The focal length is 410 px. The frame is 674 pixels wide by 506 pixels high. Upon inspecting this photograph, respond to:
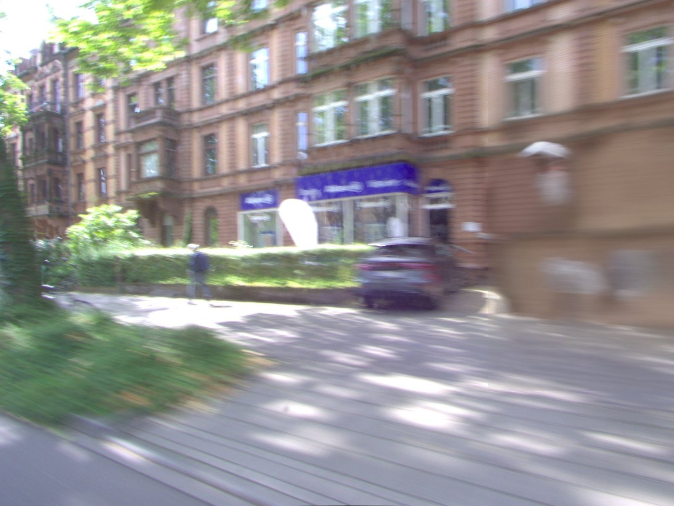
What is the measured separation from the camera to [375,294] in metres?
9.46

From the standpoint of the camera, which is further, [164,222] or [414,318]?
[164,222]

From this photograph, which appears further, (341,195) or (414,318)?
(341,195)

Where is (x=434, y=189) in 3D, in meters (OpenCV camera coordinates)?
(3.79, -2.38, 15.99)

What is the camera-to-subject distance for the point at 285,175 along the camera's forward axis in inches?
778

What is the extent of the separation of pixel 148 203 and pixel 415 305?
19.8 metres

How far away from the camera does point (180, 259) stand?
14.4 metres

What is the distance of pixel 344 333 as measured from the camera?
7.37 m

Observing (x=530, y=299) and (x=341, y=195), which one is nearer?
(x=530, y=299)

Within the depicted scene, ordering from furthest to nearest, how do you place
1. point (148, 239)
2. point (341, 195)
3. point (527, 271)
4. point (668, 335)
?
1. point (148, 239)
2. point (341, 195)
3. point (527, 271)
4. point (668, 335)

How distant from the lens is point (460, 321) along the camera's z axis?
8.23 m

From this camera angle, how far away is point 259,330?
7.85 m

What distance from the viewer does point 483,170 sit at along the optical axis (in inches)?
589

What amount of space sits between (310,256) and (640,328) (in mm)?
7490

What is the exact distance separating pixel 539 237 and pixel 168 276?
13.4 meters

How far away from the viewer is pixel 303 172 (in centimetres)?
1732

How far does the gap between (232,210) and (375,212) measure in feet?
27.7

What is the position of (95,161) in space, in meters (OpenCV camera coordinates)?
(-16.46, -6.00, 28.82)

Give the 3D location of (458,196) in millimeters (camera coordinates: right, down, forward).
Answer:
(4515, -2020, 15280)

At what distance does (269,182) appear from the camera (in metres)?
20.2

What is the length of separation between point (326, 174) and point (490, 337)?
11220 mm

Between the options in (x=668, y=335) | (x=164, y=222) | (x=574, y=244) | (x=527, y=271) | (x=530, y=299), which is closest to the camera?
(x=668, y=335)

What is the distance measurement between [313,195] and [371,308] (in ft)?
25.7
